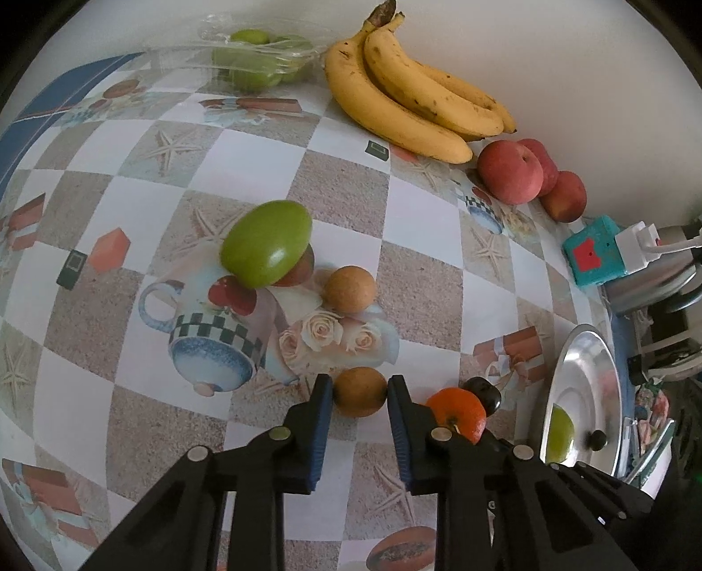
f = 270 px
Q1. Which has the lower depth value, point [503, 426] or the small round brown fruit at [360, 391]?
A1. Between the small round brown fruit at [360, 391] and point [503, 426], the nearer to the camera turns out to be the small round brown fruit at [360, 391].

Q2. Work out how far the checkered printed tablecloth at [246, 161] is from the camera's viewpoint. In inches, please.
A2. The checkered printed tablecloth at [246, 161] appears at a camera distance of 6.4 in.

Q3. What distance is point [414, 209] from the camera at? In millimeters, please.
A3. Point [414, 209] has a depth from the camera of 194 mm.

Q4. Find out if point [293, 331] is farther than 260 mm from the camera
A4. No

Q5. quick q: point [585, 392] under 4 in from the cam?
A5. No

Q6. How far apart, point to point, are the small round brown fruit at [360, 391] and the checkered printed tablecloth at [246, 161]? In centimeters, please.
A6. The vector from the small round brown fruit at [360, 391] to the checkered printed tablecloth at [246, 161] has a length of 15.9 cm.

